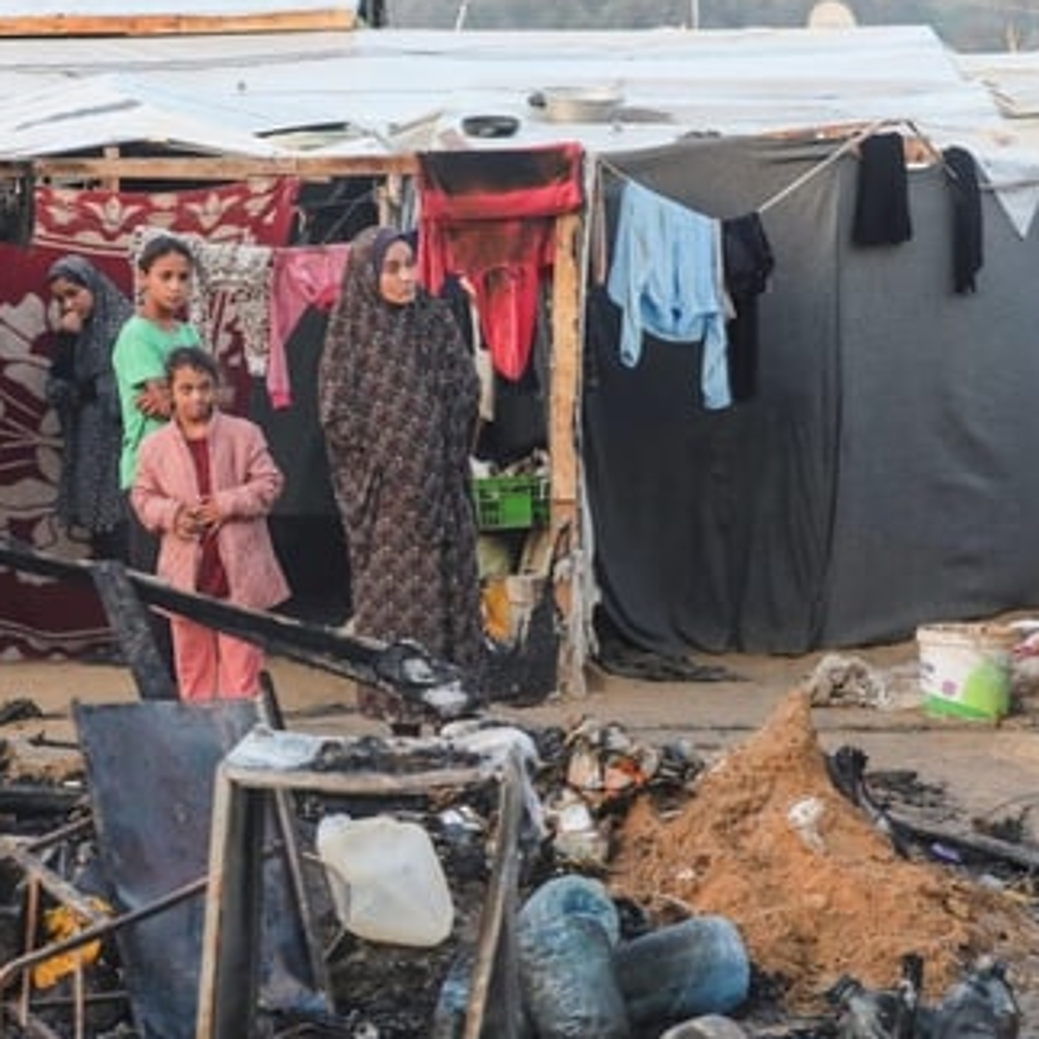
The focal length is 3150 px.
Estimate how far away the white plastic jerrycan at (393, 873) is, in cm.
611.7
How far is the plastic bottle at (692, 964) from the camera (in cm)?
758.2
